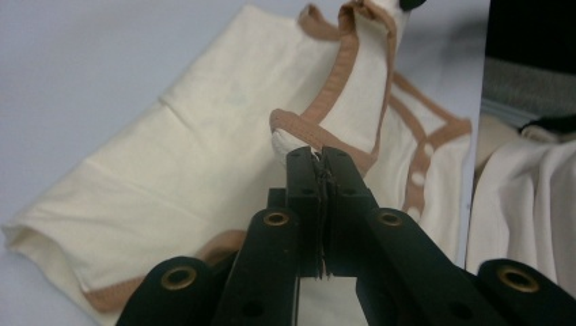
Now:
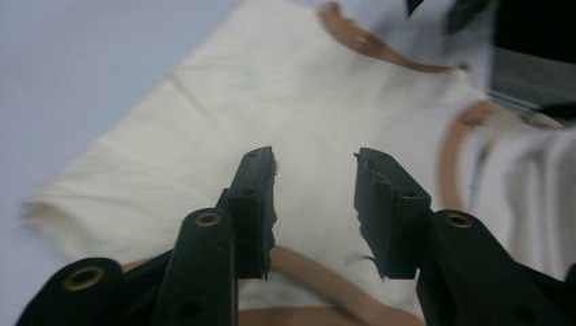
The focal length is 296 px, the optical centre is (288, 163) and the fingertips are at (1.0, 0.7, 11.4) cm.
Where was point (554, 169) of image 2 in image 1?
[550, 184]
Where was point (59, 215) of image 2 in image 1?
[42, 239]
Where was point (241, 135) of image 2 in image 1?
[226, 149]
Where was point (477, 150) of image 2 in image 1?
[474, 167]
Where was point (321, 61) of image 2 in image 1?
[304, 72]
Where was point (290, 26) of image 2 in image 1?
[274, 36]
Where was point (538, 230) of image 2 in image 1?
[536, 247]
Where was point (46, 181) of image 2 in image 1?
[30, 204]
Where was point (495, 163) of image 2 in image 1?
[490, 180]
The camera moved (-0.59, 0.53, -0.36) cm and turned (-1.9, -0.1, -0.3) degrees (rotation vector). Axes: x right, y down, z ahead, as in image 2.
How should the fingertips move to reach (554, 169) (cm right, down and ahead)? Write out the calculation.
Match in image 1: (550, 184)
Lens distortion: small
With the camera's turn undone = (550, 184) rotated by (1.9, 0.1, 0.3) degrees = (550, 176)
Shift in y = 176 - 169 = 7 px, too small to triangulate
Depth by eye ≈ 22.7 cm
Right of the camera ≈ 20.7 cm
Down from the camera ≈ 0.4 cm
Offset = (right, down, depth) - fingertips = (20.7, 0.4, 22.7) - (1.0, 0.7, 11.4) = (19.7, -0.3, 11.3) cm
Between the fingers? no
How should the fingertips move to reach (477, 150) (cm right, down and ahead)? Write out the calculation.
Match in image 1: (474, 167)
Lens distortion: small
With the camera's turn undone = (474, 167) rotated by (1.9, 0.1, 0.3) degrees = (475, 158)
Shift in y = 158 - 150 = 8 px, too small to triangulate
Depth by eye ≈ 20.2 cm
Right of the camera ≈ 13.1 cm
Down from the camera ≈ -0.9 cm
Offset = (right, down, depth) - fingertips = (13.1, -0.9, 20.2) - (1.0, 0.7, 11.4) = (12.1, -1.6, 8.8) cm
Between the fingers? no
